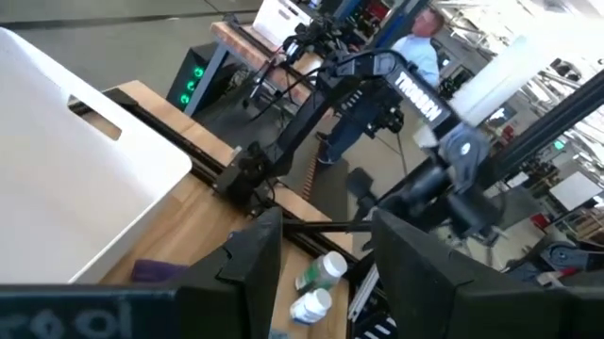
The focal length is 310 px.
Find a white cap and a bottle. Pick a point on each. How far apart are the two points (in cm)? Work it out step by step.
White cap: at (334, 262), depth ≈ 62.0 cm
Bottle: at (309, 309), depth ≈ 57.4 cm
Difference across the image ≈ 9.2 cm
Depth difference = 62.0 − 57.4 = 4.6 cm
Straight-line distance = √(difference across the image² + depth difference²) = √(9.2² + 4.6²) = 10.3 cm
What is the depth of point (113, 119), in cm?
40.6
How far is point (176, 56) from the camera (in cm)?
295.4
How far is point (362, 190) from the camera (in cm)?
51.9
